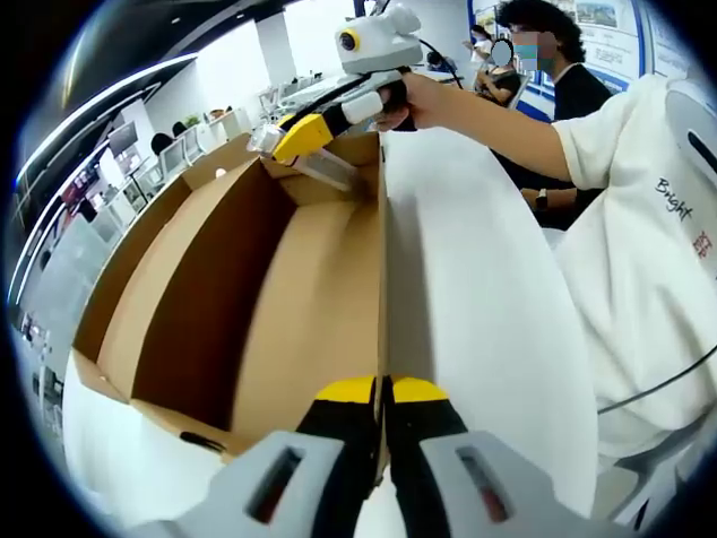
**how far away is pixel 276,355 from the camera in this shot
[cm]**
Approx. 18.4 centimetres

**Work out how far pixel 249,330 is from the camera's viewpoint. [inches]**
Approx. 8.1 inches

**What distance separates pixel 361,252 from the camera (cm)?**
Approx. 23.8 centimetres

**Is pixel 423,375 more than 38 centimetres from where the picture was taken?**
Nope

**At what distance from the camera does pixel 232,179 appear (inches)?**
Approx. 9.4 inches

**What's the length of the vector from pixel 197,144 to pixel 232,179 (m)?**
Approx. 3.463 metres

